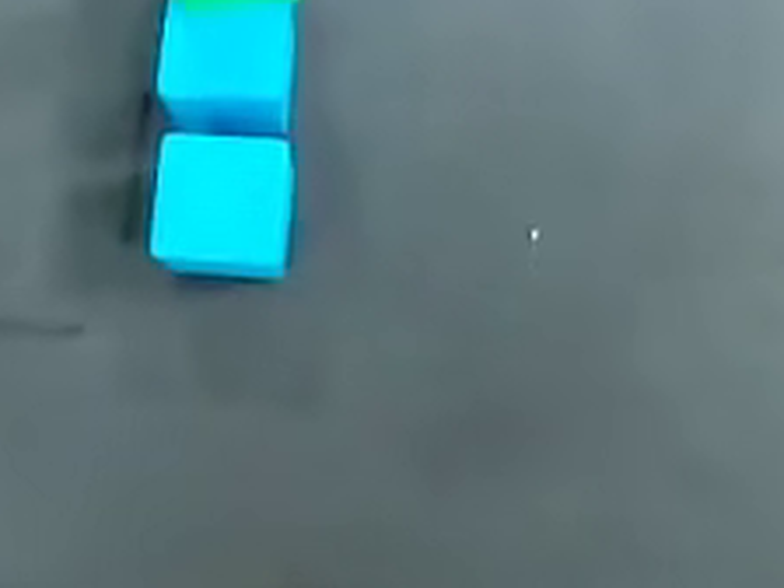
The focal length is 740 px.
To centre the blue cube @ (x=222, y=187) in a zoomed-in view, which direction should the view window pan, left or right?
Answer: left
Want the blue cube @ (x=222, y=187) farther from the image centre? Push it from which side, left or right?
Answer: right
